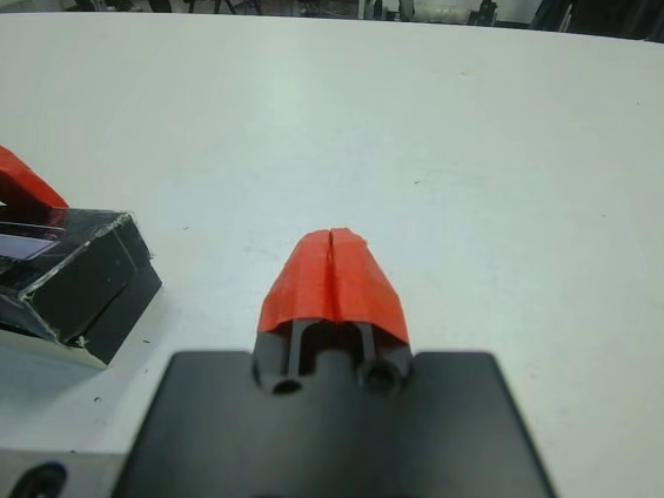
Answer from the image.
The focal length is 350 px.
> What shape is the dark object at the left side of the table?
Boxy, with straight edges
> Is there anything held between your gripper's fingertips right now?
No, your red-covered fingertips are closed together with nothing visible between them.
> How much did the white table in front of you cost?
Can't tell from the photo
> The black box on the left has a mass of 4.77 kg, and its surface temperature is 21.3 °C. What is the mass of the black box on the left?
4.77 kg
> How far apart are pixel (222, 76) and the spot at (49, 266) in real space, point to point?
distance from pixel (222, 76) to the spot at (49, 266) is roughly 0.332 meters
